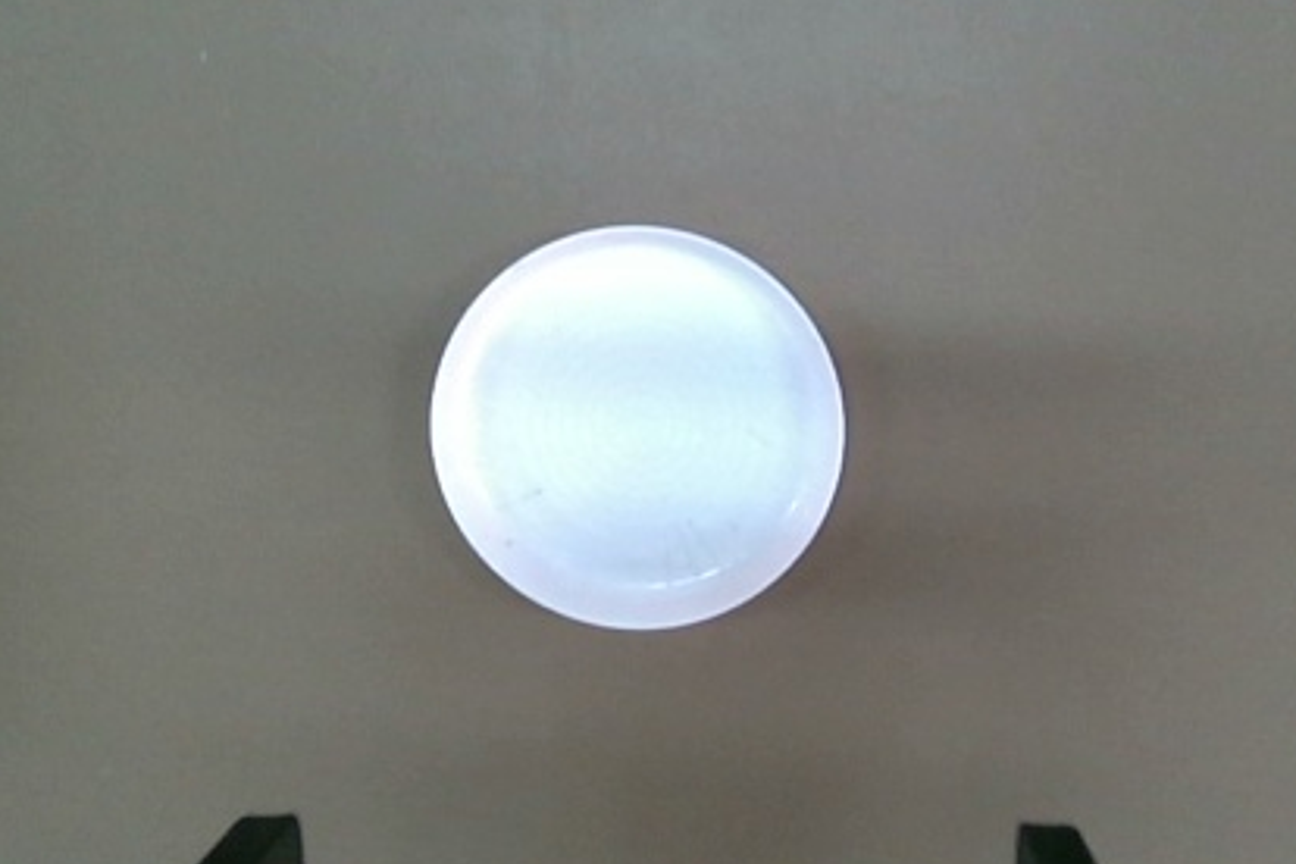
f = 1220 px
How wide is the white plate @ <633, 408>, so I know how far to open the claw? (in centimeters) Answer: 18.4 centimeters
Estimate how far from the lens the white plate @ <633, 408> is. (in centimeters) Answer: 55.6 centimeters
